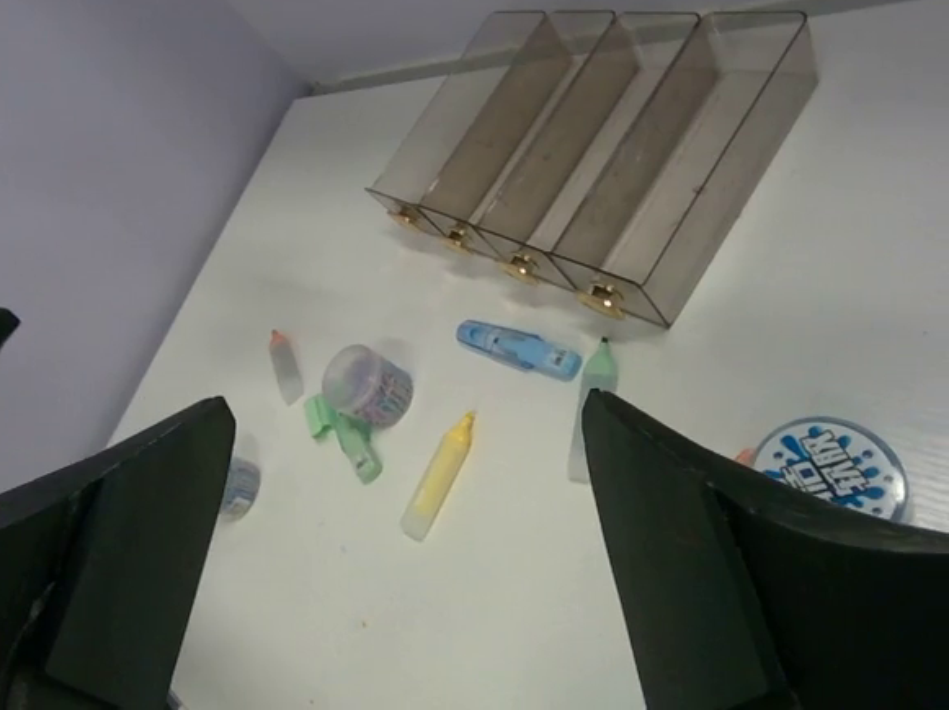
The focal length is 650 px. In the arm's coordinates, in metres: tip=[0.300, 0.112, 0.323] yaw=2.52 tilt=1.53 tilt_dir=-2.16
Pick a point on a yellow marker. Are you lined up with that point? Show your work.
Yellow marker: pixel (453, 449)
Going straight down, the gripper lands at: (735, 630)
Error right in the image ~ -0.166 m
Error up in the image ~ 0.147 m
Image right, in the arm's axes = (cos(yaw), sin(yaw)) = (cos(2.52), sin(2.52)) = (-0.813, 0.582)
Image up, in the arm's axes = (-sin(yaw), cos(yaw)) = (-0.582, -0.813)
Move = error right * image right + error up * image up = -0.166 * (-0.813, 0.582) + 0.147 * (-0.582, -0.813) = (0.049, -0.216) m
New position = tip + move = (0.300, 0.112) + (0.049, -0.216) = (0.349, -0.104) m
Distance to move = sqrt(0.049**2 + (-0.216)**2) = 0.221 m
Lined up (within 0.02 m)? 0.221 >= 0.02, so no
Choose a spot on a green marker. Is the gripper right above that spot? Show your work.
Green marker: pixel (598, 371)
Going straight down, the gripper lands at: (735, 630)
Error right in the image ~ -0.041 m
Error up in the image ~ 0.171 m
Image right, in the arm's axes = (cos(yaw), sin(yaw)) = (cos(2.52), sin(2.52)) = (-0.813, 0.582)
Image up, in the arm's axes = (-sin(yaw), cos(yaw)) = (-0.582, -0.813)
Move = error right * image right + error up * image up = -0.041 * (-0.813, 0.582) + 0.171 * (-0.582, -0.813) = (-0.066, -0.163) m
New position = tip + move = (0.300, 0.112) + (-0.066, -0.163) = (0.234, -0.051) m
Distance to move = sqrt((-0.066)**2 + (-0.163)**2) = 0.176 m
Lined up (within 0.02 m)? 0.176 >= 0.02, so no
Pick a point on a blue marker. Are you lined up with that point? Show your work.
Blue marker: pixel (518, 350)
Going straight down, the gripper lands at: (735, 630)
Error right in the image ~ -0.099 m
Error up in the image ~ 0.211 m
Image right, in the arm's axes = (cos(yaw), sin(yaw)) = (cos(2.52), sin(2.52)) = (-0.813, 0.582)
Image up, in the arm's axes = (-sin(yaw), cos(yaw)) = (-0.582, -0.813)
Move = error right * image right + error up * image up = -0.099 * (-0.813, 0.582) + 0.211 * (-0.582, -0.813) = (-0.042, -0.229) m
New position = tip + move = (0.300, 0.112) + (-0.042, -0.229) = (0.258, -0.117) m
Distance to move = sqrt((-0.042)**2 + (-0.229)**2) = 0.233 m
Lined up (within 0.02 m)? 0.233 >= 0.02, so no
